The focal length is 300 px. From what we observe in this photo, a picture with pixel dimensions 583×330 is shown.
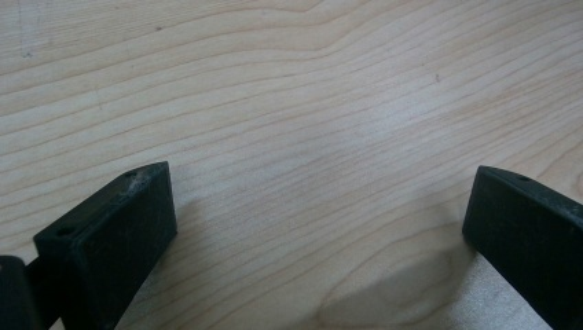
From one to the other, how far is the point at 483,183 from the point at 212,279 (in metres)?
0.080

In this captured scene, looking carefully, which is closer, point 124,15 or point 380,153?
point 380,153

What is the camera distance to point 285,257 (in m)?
0.093

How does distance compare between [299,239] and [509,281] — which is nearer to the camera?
[509,281]

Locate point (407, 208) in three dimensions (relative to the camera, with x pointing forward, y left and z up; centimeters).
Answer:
(10.0, -3.9, -1.4)

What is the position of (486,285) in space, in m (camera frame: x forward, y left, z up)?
(0.090, -0.059, -0.036)

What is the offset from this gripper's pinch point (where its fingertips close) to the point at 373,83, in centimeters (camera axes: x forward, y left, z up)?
(0.8, -2.4, 4.1)

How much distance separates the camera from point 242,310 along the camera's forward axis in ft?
0.284

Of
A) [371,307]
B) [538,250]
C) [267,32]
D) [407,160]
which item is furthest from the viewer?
[267,32]

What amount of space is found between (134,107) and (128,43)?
36 millimetres

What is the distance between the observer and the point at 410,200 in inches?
3.97

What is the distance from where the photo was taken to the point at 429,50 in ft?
0.425

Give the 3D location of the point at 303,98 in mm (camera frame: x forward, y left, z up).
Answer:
(118, -5, 27)

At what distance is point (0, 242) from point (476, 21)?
205 mm

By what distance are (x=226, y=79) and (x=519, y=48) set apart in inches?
5.05

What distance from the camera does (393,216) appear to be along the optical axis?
0.098 m

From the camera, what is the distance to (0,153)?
0.107 metres

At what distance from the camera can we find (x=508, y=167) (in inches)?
4.19

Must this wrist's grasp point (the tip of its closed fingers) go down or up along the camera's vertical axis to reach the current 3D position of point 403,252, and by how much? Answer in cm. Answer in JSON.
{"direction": "down", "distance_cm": 2.0}

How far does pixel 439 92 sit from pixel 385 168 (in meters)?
0.042

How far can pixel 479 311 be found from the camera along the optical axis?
0.087 metres

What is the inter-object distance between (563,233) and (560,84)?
0.324 feet

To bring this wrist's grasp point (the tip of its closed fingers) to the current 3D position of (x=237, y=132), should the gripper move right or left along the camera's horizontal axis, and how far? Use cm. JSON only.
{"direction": "left", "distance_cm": 3.0}

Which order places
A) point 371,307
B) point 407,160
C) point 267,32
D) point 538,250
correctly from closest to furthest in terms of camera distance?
point 538,250
point 371,307
point 407,160
point 267,32

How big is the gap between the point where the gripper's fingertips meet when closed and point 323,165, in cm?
1.1

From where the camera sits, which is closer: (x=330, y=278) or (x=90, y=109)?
(x=330, y=278)

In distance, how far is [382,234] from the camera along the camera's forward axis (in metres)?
0.096
